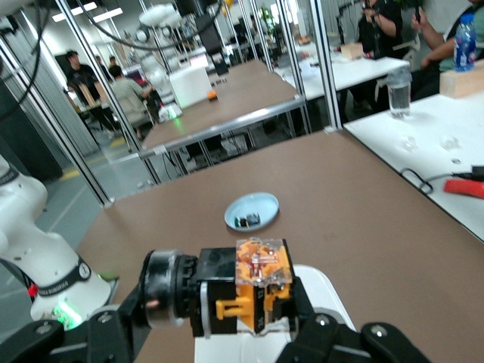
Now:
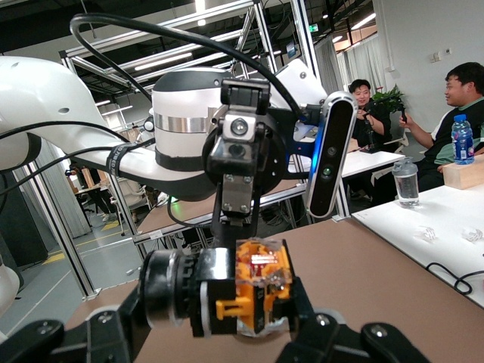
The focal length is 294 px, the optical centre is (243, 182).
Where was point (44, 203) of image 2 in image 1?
[50, 123]
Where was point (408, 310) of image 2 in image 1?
[375, 208]
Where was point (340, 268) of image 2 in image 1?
[325, 175]
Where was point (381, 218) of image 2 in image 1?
[370, 129]
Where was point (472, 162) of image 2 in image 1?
[470, 69]
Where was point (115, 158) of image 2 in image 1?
moved
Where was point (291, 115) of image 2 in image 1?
moved
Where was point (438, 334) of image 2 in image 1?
[394, 225]
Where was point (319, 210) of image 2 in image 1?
moved
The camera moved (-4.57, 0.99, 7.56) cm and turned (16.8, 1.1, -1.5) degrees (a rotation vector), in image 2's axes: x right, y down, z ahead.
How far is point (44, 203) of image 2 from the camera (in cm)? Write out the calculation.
Match in image 1: (50, 123)
Lens distortion: small
Without the rotation = (50, 123) rotated by (-16.8, -1.1, 1.5) degrees = (46, 205)
Parallax in x = 46 - 44 = 2 px, too small to triangulate
Depth ~ 114.3 cm
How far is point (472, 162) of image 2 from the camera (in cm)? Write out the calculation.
Match in image 1: (470, 69)
Lens distortion: small
Without the rotation = (470, 69) rotated by (-16.8, -1.1, 1.5) degrees = (449, 166)
Parallax in x = 449 - 472 = -23 px
Pixels from centre = 449 - 243 = 206 px
Depth = (focal length * move right - pixels from centre * move ahead) / parallax = (294 * (-4.57) - 206 * 7.56) / (-23) = (-1343.58 - 1557.36) / (-23) = -2900.94 / (-23) = 126.1 cm
